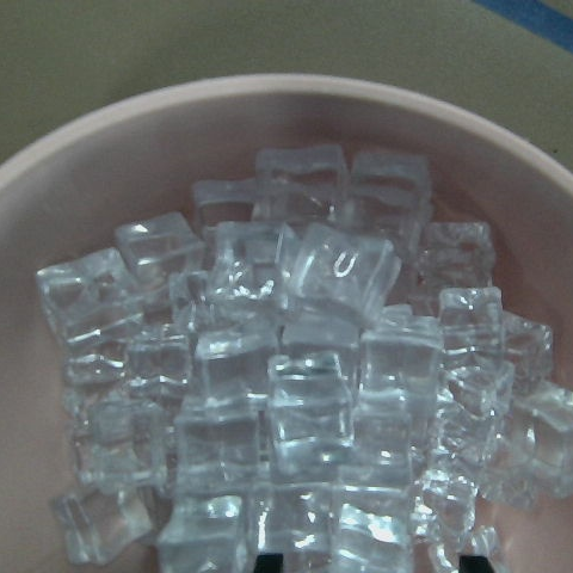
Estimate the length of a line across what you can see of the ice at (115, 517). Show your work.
Real span ~ 2.8 cm
Endpoints: (64, 535), (144, 508)
Apparent span = sqrt((144 - 64)**2 + (535 - 508)**2) = 84 px
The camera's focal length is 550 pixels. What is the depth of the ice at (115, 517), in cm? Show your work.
Depth = focal length * real span / apparent span = 550 * 2.8 / 84 = 18.3 cm
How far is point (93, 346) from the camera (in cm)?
17.2
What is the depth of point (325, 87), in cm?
11.0
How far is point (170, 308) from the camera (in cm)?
17.0
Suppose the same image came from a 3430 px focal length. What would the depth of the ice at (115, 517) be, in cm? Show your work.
Depth = focal length * real span / apparent span = 3430 * 2.8 / 84 = 114.3 cm
